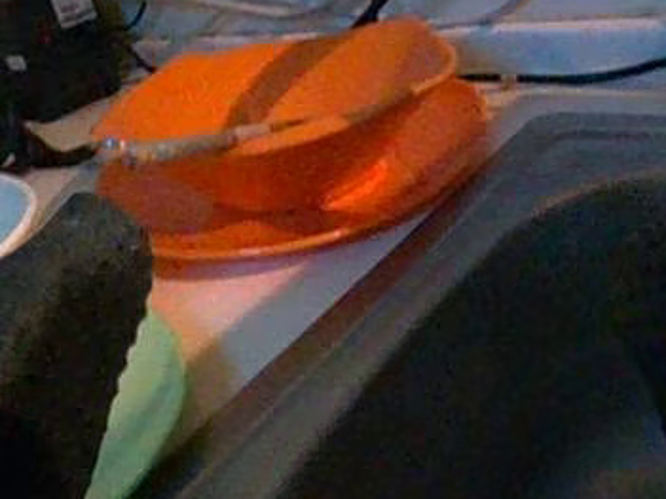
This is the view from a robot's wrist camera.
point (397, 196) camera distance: 14.3 inches
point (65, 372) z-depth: 3.0 inches
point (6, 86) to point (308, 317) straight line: 18.1 inches
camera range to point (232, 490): 9.0 inches
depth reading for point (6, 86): 25.2 inches
